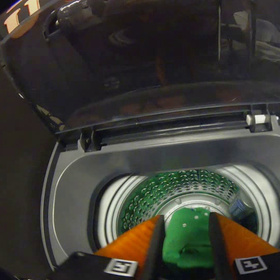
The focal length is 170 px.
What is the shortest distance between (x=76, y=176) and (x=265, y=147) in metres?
0.269

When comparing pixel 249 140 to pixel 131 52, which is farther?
pixel 249 140

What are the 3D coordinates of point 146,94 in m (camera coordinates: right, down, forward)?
(0.005, -0.057, 0.183)

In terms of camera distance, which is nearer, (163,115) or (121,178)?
(163,115)

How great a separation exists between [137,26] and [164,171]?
0.213 m

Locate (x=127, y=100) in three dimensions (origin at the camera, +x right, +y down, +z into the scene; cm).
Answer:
(-1.6, -5.2, 19.3)

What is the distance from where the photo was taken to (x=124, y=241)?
97 millimetres

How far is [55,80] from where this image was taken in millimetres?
184

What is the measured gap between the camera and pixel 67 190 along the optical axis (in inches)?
9.20

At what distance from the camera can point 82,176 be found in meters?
0.252

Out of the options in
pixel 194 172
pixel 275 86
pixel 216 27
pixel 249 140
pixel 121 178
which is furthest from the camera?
pixel 121 178

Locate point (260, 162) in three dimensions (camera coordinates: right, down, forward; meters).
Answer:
(0.165, 0.034, 0.193)

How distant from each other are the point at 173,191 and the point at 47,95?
0.807ft

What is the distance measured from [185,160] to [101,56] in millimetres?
175

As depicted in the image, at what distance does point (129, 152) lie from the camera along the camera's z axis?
8.55 inches

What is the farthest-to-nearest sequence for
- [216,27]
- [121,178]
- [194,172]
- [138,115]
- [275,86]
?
[121,178]
[194,172]
[138,115]
[275,86]
[216,27]

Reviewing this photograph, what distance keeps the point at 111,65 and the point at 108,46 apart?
0.024 meters

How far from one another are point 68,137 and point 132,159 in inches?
4.51

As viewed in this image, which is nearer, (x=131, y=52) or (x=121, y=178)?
(x=131, y=52)

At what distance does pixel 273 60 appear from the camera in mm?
115

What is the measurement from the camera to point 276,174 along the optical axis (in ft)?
0.574

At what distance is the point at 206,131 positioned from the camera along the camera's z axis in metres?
0.189

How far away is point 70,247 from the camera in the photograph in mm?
175
